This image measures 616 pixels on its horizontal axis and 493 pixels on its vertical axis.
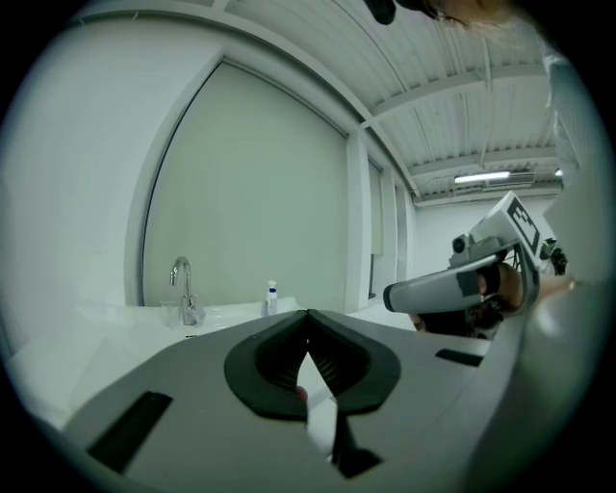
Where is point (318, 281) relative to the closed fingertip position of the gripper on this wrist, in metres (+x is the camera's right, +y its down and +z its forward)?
(0.089, 0.250, 1.009)

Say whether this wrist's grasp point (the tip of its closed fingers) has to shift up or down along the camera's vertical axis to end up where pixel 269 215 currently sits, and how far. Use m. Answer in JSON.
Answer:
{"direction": "up", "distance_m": 0.226}

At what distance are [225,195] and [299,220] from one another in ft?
1.672

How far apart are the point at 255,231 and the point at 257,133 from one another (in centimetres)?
66.2

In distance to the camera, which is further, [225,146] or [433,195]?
[433,195]

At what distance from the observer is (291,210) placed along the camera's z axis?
968 millimetres

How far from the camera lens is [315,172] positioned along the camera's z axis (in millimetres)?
1135

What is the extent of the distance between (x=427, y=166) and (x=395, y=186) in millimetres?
778

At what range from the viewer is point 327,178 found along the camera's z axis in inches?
48.63

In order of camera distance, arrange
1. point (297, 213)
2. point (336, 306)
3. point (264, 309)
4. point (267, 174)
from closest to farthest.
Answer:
1. point (264, 309)
2. point (267, 174)
3. point (297, 213)
4. point (336, 306)

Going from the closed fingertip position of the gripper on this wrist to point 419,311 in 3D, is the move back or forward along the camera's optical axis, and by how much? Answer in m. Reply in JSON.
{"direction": "back", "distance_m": 0.026}

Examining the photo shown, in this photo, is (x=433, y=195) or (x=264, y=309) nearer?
(x=264, y=309)

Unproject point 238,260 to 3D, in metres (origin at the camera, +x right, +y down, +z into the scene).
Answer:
(-0.362, 0.092, 0.732)

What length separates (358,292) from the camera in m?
1.288

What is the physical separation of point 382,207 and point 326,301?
171.9 centimetres

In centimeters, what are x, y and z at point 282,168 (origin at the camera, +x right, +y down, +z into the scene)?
(-16.1, -51.3, 92.7)

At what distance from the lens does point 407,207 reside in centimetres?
262.5

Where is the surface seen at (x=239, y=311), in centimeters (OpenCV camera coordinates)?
(-29.0, 29.8, 56.5)

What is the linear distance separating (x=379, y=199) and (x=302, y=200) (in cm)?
154.9

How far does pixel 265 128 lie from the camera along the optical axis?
0.833m

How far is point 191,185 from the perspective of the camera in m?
0.575

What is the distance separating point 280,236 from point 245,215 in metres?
0.252

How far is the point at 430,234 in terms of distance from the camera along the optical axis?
3055mm

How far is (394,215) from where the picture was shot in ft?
6.412

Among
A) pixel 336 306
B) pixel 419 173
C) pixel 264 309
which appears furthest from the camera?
pixel 419 173

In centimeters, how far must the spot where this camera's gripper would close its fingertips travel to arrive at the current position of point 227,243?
72.1
